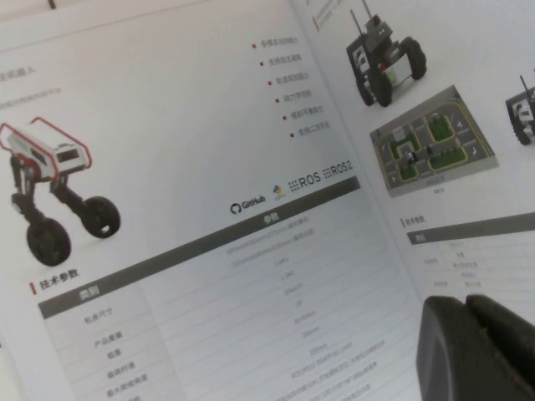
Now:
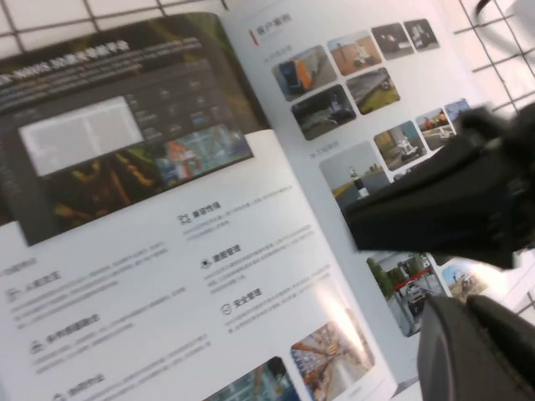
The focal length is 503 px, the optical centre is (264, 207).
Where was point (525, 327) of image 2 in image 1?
on the gripper
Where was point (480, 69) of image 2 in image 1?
out of view
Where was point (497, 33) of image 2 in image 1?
out of view
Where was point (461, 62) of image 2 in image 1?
out of view
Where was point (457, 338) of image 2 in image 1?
on the gripper
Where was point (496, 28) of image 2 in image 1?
out of view
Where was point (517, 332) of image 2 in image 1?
on the gripper
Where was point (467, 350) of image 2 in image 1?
on the gripper
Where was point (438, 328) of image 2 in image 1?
on the gripper
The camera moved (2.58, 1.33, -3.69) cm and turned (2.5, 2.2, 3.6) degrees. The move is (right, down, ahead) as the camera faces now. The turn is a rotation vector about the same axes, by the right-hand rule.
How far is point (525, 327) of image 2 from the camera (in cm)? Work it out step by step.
Same point in image 1: it moves with the camera, so can't triangulate
Depth by eye ≈ 9.4 cm
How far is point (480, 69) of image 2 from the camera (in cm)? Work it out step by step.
Same point in image 1: out of view, so can't triangulate
Depth by eye ≈ 46.6 cm
